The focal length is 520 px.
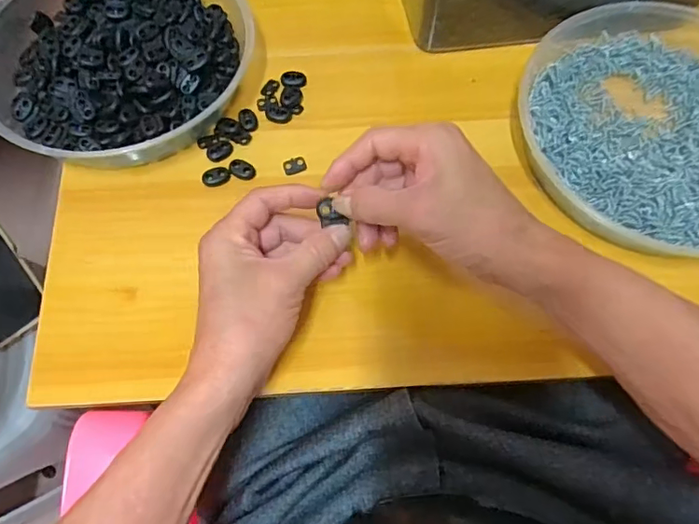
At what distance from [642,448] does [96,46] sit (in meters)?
0.518

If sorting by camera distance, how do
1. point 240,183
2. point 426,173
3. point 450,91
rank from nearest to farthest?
point 426,173 → point 240,183 → point 450,91

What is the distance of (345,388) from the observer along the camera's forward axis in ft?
1.164

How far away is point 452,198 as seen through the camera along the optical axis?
0.293 meters

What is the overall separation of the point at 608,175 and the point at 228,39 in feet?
1.079

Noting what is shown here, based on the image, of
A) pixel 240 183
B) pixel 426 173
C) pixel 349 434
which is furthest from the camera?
pixel 240 183

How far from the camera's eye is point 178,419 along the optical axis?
0.279 meters

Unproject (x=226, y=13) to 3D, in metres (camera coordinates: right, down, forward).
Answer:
(-0.111, -0.223, 0.459)

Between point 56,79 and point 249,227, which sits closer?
point 249,227

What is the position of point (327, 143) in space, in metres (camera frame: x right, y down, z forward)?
(-0.019, -0.099, 0.433)

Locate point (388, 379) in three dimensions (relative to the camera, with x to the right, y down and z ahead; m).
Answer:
(0.026, 0.081, 0.360)

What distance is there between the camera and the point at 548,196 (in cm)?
42.4

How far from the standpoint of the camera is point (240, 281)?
0.300m

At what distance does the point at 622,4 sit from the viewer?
45.1 cm

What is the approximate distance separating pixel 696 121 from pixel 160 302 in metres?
0.453

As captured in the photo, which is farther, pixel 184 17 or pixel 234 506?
pixel 184 17

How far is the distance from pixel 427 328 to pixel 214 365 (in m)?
0.158

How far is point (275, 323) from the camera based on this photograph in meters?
0.303

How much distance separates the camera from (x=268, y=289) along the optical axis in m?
0.302

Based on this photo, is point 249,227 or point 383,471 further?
point 383,471

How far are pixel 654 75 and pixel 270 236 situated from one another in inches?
14.44

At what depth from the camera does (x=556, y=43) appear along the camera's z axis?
1.480 ft

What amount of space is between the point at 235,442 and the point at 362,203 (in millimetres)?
219
